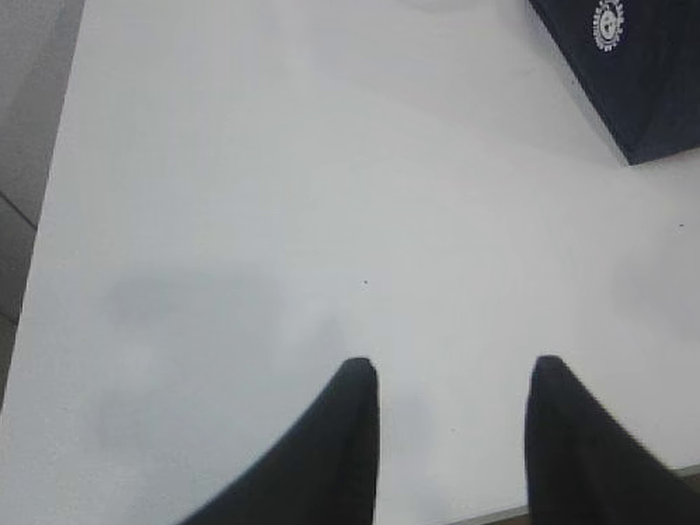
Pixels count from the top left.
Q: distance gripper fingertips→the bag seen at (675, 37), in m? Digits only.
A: 0.316
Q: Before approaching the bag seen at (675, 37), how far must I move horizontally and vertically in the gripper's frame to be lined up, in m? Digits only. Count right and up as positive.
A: [0.124, 0.036]
